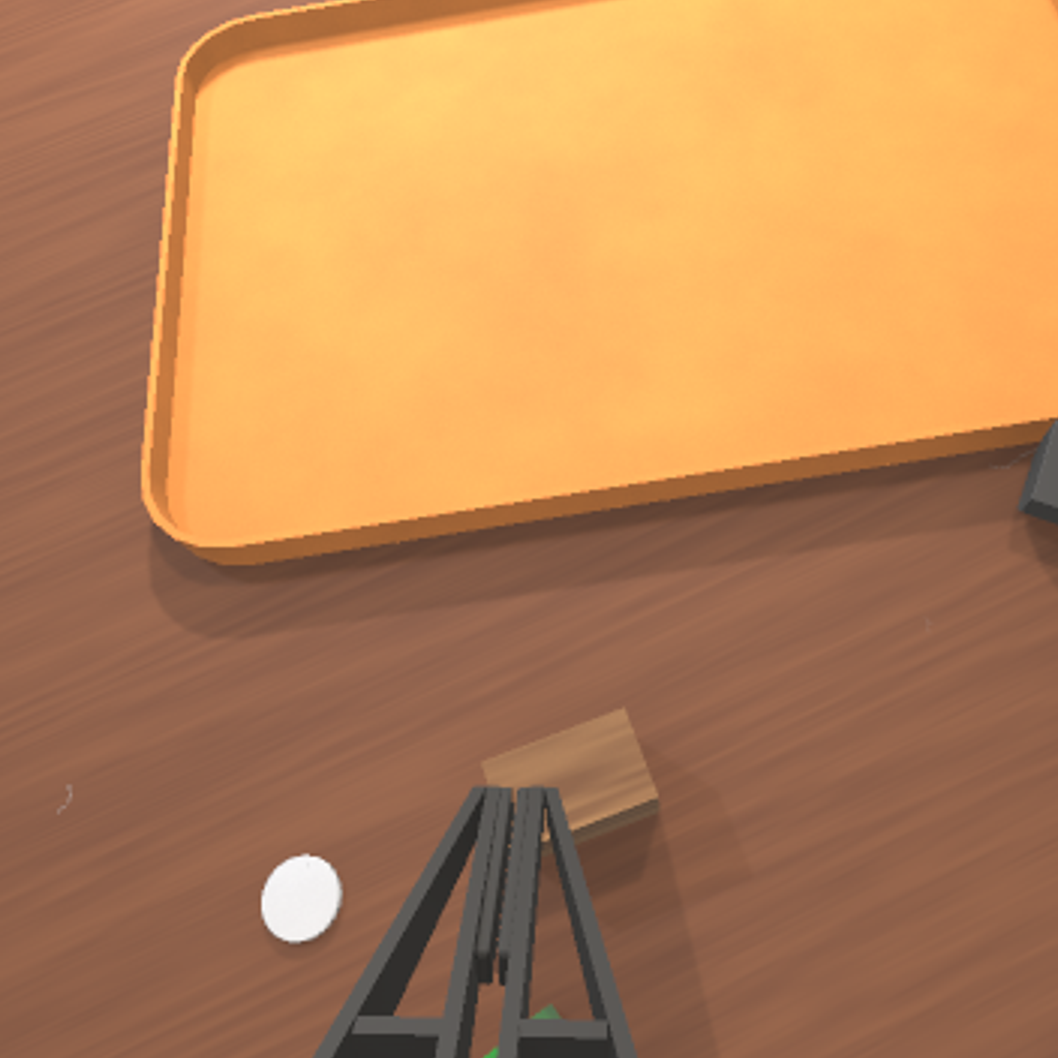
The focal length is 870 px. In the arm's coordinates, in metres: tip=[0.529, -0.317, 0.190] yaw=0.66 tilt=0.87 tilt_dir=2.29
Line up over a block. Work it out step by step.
Block: pixel (584, 776)
Going straight down, the gripper lands at: (590, 860)
Offset right in the picture ~ 0.000 m
Offset up in the picture ~ 0.015 m
Picture right, in the arm's axes = (cos(yaw), sin(yaw)) = (cos(0.66), sin(0.66)) = (0.790, 0.613)
Picture up, in the arm's axes = (-sin(yaw), cos(yaw)) = (-0.613, 0.790)
Move = offset right * picture right + offset up * picture up = 0.000 * (0.790, 0.613) + 0.015 * (-0.613, 0.790) = (-0.009, 0.012) m
Target = tip + move = (0.529, -0.317) + (-0.009, 0.012) = (0.520, -0.305) m
Distance to move = sqrt((-0.009)**2 + 0.012**2) = 0.015 m
Lined up before the move (within 0.02 m)? 0.015 < 0.02, so yes
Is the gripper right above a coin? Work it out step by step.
Coin: pixel (302, 900)
Going straight down, the gripper lands at: (590, 860)
Offset right in the picture ~ -0.066 m
Offset up in the picture ~ -0.008 m
Picture right, in the arm's axes = (cos(yaw), sin(yaw)) = (cos(0.66), sin(0.66)) = (0.790, 0.613)
Picture up, in the arm's axes = (-sin(yaw), cos(yaw)) = (-0.613, 0.790)
Move = offset right * picture right + offset up * picture up = -0.066 * (0.790, 0.613) + (-0.008) * (-0.613, 0.790) = (-0.047, -0.047) m
Target = tip + move = (0.529, -0.317) + (-0.047, -0.047) = (0.482, -0.364) m
Distance to move = sqrt((-0.047)**2 + (-0.047)**2) = 0.066 m
Lined up (within 0.02 m)? 0.066 >= 0.02, so no
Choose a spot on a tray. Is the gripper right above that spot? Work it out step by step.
Tray: pixel (656, 247)
Going straight down, the gripper lands at: (590, 860)
Offset right in the picture ~ 0.018 m
Offset up in the picture ~ 0.175 m
Picture right, in the arm's axes = (cos(yaw), sin(yaw)) = (cos(0.66), sin(0.66)) = (0.790, 0.613)
Picture up, in the arm's axes = (-sin(yaw), cos(yaw)) = (-0.613, 0.790)
Move = offset right * picture right + offset up * picture up = 0.018 * (0.790, 0.613) + 0.175 * (-0.613, 0.790) = (-0.093, 0.149) m
Target = tip + move = (0.529, -0.317) + (-0.093, 0.149) = (0.436, -0.168) m
Distance to move = sqrt((-0.093)**2 + 0.149**2) = 0.176 m
Lined up (within 0.02 m)? 0.176 >= 0.02, so no
